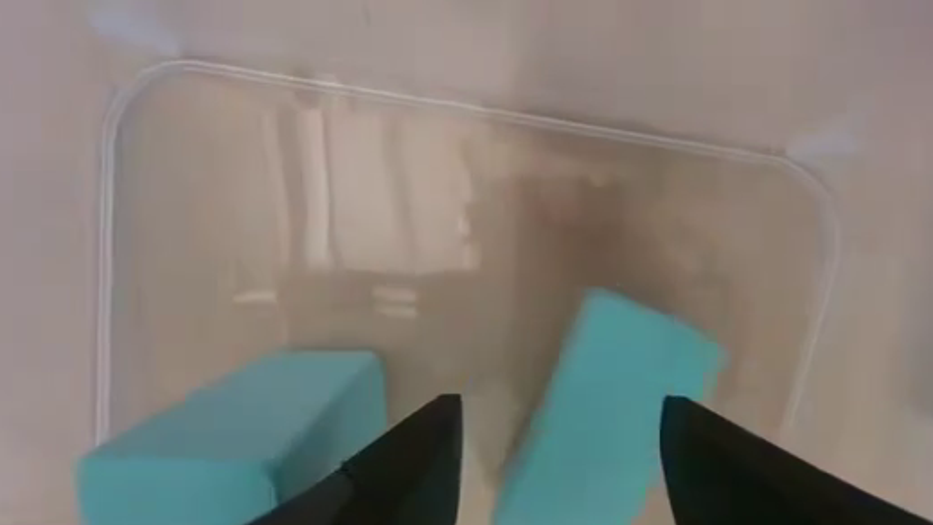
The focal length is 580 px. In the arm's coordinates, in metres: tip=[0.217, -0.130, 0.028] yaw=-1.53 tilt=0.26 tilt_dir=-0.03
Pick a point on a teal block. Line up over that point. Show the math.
Teal block: at (583, 475)
Spot straight below the gripper: (550, 402)
Gap right in the picture: about 0.008 m
Gap up in the picture: about -0.017 m
Picture right, in the arm's axes = (cos(yaw), sin(yaw)) = (cos(-1.53), sin(-1.53)) = (0.041, -0.999)
Picture up, in the arm's axes = (-sin(yaw), cos(yaw)) = (0.999, 0.041)
Move = gap right * picture right + gap up * picture up = 0.008 * (0.041, -0.999) + (-0.017) * (0.999, 0.041) = (-0.017, -0.009) m
New position = tip + move = (0.217, -0.130) + (-0.017, -0.009) = (0.200, -0.139) m
Length of the move = sqrt((-0.017)^2 + (-0.009)^2) = 0.019 m
Lined up to begin with (within 0.02 m)? 0.019 < 0.02, so yes
